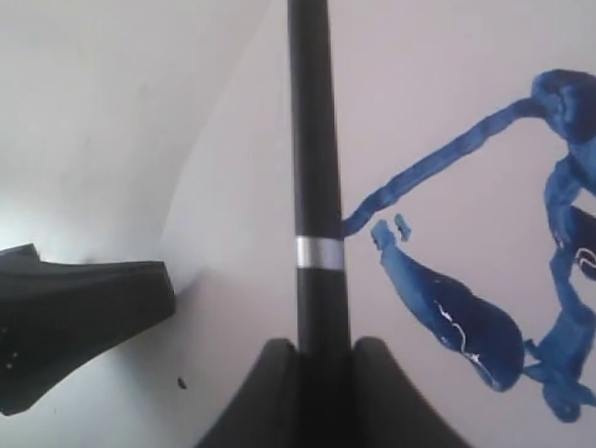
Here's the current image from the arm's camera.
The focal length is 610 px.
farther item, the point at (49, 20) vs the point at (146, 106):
point at (49, 20)
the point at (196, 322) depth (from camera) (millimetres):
257
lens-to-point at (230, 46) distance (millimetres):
299
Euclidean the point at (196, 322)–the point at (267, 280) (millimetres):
40
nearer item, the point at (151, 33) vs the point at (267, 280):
point at (267, 280)
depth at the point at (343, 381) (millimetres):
103
